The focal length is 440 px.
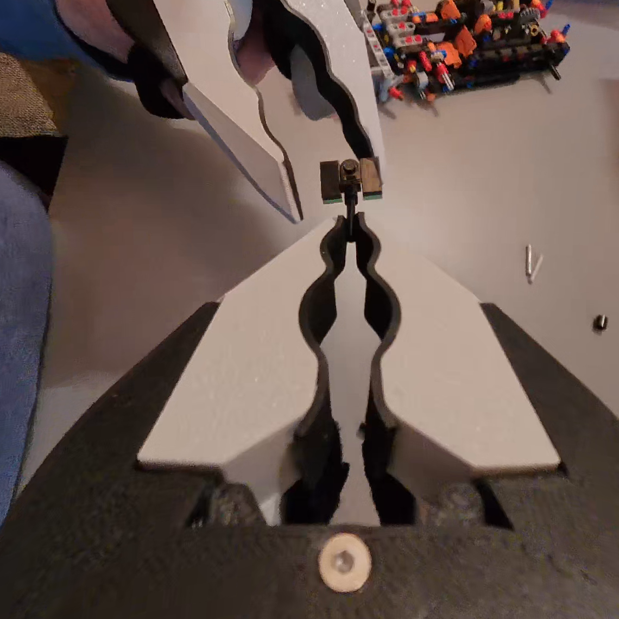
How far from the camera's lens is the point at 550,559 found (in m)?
0.051

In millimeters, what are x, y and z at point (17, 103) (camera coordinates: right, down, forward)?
(-796, -589, 1234)

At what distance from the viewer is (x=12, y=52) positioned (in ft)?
0.868

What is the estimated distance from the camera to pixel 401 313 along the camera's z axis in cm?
9.1

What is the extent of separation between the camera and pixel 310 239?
116 millimetres

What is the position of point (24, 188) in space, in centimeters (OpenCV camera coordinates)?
(-17.1, -7.8, 27.7)

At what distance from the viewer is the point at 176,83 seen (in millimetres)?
157

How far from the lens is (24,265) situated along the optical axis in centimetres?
25.9

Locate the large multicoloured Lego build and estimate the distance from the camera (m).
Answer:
[466, 38], 0.329 m

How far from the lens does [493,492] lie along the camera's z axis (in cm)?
6.2

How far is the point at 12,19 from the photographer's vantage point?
0.236 meters

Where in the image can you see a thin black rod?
(351, 210)
